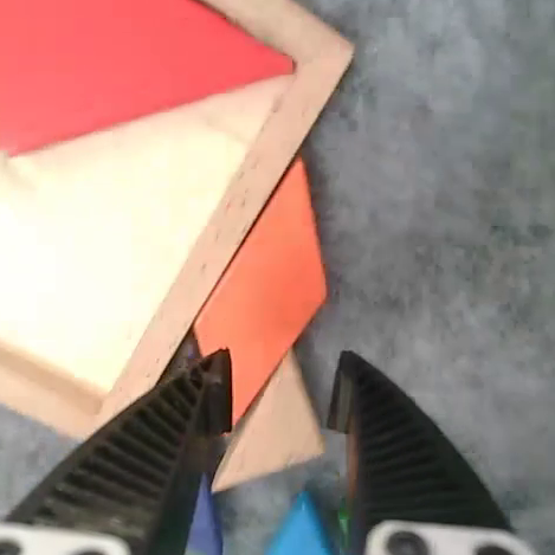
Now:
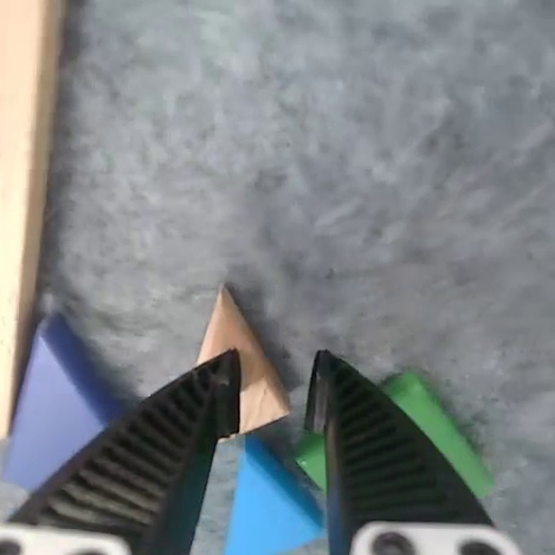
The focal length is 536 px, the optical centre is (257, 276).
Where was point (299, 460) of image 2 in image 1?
[343, 522]
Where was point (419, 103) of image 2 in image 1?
[511, 281]
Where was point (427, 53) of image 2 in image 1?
[526, 251]
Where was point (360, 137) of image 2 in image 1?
[463, 292]
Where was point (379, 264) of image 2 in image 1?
[446, 383]
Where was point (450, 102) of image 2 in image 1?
[531, 286]
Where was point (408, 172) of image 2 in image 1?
[489, 324]
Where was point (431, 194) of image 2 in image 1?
[499, 344]
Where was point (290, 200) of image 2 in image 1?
[398, 321]
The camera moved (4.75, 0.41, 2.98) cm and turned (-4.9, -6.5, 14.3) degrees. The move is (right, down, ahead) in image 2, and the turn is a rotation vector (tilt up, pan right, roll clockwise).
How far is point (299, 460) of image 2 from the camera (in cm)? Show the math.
In image 1: (343, 522)
Lens distortion: small
With the camera's turn undone = (343, 522) rotated by (4.9, 6.5, -14.3) degrees = (455, 440)
Shift in x = 455 - 299 = 156 px
Pixels from centre = 455 - 257 = 198 px
Depth = (focal length * move right - pixels from centre * move ahead) / shift = (536 * 4.75 - 198 * 2.98) / 156 = (2546 - 590.04) / 156 = 1955.96 / 156 = 12.5 cm
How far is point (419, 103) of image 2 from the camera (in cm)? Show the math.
In image 1: (511, 281)
Lens distortion: small
With the camera's turn undone = (511, 281) rotated by (4.9, 6.5, -14.3) degrees = (579, 159)
Shift in x = 579 - 419 = 160 px
Pixels from centre = 579 - 257 = 322 px
Depth = (focal length * move right - pixels from centre * move ahead) / shift = (536 * 4.75 - 322 * 2.98) / 160 = (2546 - 959.56) / 160 = 1586.44 / 160 = 9.9 cm
